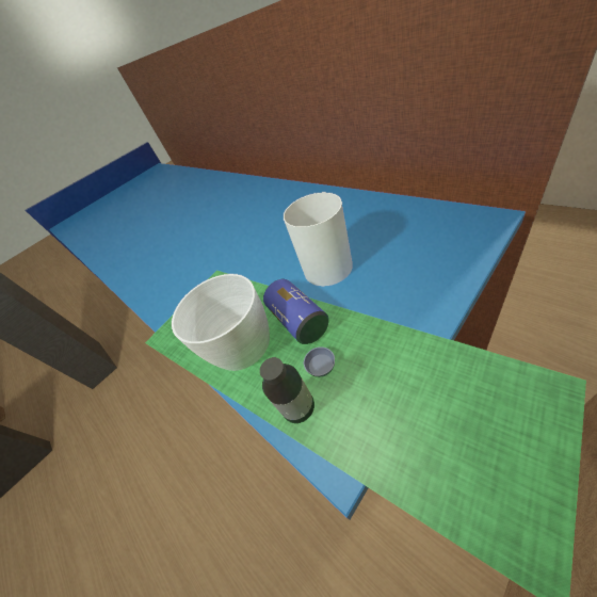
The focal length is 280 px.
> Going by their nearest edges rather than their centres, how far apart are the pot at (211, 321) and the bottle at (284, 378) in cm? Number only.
7.3
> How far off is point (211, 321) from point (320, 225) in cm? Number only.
26.8
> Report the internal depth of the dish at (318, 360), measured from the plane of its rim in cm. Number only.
1.3
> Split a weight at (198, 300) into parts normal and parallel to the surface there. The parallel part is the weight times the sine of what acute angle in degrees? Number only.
88
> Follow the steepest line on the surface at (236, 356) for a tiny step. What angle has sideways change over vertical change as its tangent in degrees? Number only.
8
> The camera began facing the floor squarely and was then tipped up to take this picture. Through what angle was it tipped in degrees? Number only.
45
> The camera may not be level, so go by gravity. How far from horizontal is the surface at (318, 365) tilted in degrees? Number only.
0
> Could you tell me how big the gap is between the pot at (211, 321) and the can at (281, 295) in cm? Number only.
1.1
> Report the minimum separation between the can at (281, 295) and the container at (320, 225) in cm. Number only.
4.1
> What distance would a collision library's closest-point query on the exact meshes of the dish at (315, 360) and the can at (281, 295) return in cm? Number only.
1.6
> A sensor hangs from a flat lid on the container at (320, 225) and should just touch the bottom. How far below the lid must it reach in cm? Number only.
13.9
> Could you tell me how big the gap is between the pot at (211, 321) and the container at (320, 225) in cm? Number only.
11.3
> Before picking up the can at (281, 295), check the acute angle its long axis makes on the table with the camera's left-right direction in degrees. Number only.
56
